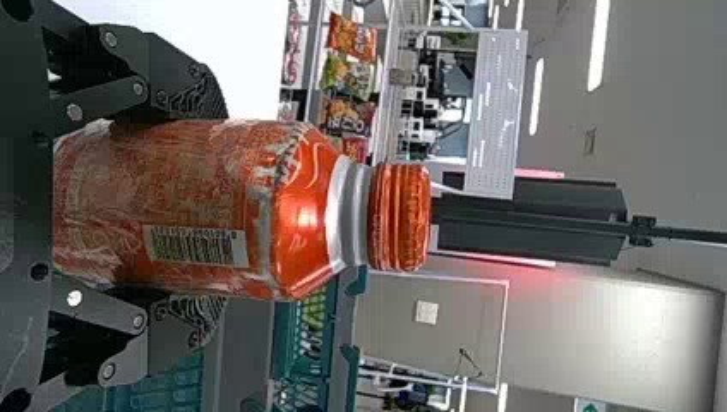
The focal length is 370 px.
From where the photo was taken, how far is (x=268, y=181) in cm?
11.3

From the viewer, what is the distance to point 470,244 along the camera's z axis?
5.155ft

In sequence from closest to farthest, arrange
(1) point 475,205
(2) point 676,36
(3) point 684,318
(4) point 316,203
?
(4) point 316,203
(1) point 475,205
(3) point 684,318
(2) point 676,36

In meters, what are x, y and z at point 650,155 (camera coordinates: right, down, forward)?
(2.159, -0.370, 2.765)

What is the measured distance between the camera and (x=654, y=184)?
266.3 centimetres

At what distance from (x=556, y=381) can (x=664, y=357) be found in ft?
1.89

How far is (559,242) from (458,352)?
1.07m

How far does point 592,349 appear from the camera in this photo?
2084 millimetres

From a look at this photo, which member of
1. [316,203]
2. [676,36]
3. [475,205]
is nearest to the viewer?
[316,203]

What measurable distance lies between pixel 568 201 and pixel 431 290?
3.387 ft

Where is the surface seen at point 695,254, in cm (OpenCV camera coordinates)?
(197.5, 30.0, 218.9)

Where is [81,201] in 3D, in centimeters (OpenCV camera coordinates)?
(-9.8, -0.1, 12.8)

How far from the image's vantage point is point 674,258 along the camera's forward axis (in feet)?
7.69

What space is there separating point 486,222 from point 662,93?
2.35 metres

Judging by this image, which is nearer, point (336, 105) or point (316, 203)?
point (316, 203)

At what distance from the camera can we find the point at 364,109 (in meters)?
1.58

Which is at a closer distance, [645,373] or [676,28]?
[645,373]

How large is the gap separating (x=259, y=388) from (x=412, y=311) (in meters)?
2.13

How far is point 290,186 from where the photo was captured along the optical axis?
11.5 cm

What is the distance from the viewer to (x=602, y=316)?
2.08 m

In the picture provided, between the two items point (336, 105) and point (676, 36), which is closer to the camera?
point (336, 105)

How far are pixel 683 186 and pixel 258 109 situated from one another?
2.83 meters

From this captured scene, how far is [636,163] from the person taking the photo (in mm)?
2901
